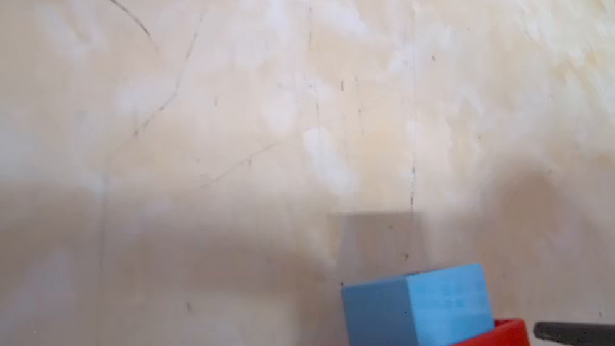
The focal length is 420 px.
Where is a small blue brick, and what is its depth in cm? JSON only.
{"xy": [408, 314], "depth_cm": 11.4}
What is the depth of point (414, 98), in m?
0.176
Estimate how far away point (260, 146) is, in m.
0.130
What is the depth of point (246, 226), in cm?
12.2
